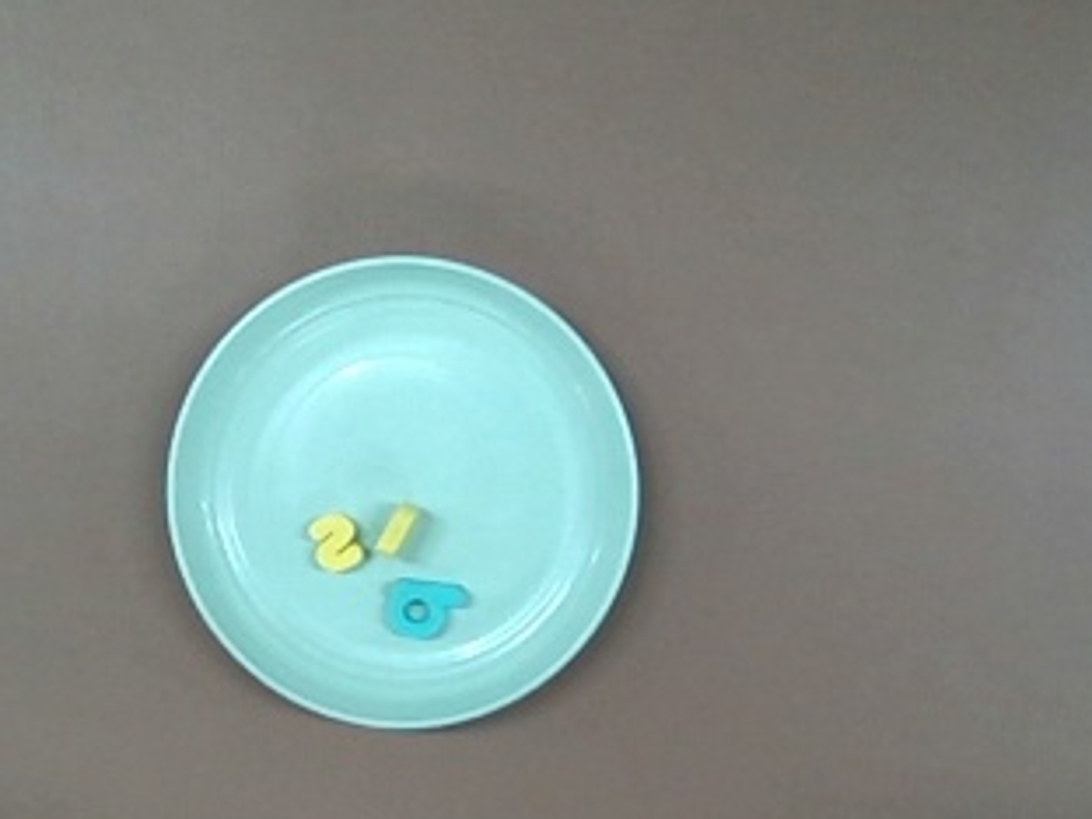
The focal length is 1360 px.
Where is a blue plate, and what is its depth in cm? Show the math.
Position in the image: (386, 383)
Edges: (237, 326), (568, 658)
Span in the image = √((568 - 237)² + (658 - 326)²) = 469 px
Physical span ≈ 19.9 cm
Distance from the camera = focal length × physical span / span in the image = 1360 × 19.9 / 469 = 57.7 cm
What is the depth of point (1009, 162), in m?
0.571
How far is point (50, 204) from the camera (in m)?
0.591
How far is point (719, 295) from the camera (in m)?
0.582
